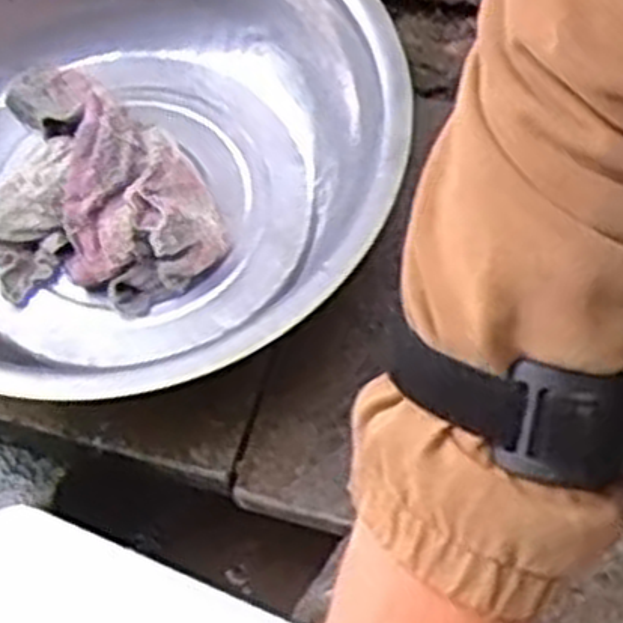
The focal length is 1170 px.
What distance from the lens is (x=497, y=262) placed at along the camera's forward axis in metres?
0.34

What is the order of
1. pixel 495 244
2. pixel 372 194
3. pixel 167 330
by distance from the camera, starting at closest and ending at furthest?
pixel 495 244 < pixel 372 194 < pixel 167 330

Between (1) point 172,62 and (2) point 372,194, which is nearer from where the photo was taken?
(2) point 372,194

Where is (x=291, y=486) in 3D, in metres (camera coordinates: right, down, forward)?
(-0.012, 0.101, 0.686)

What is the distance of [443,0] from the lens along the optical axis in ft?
2.71

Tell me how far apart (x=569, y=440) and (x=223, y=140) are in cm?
48.2

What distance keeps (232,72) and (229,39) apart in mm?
23

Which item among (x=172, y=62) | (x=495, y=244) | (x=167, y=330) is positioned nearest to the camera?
(x=495, y=244)

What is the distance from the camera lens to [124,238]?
2.273 ft

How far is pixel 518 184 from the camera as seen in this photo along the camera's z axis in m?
0.33

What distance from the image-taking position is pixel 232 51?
78.0 cm

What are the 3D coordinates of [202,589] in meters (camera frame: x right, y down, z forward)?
(-0.044, 0.110, 0.473)

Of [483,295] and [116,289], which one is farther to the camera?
[116,289]

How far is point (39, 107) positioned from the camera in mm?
780

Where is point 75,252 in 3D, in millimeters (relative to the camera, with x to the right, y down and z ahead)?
(-146, -37, 716)

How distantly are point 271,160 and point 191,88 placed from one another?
78 millimetres

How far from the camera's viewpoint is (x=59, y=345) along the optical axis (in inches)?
27.80

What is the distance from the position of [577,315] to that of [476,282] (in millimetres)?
29

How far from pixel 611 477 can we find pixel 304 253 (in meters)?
0.39

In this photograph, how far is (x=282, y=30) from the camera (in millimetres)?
751

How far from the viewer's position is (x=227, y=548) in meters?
0.81

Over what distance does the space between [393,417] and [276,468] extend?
0.32 meters
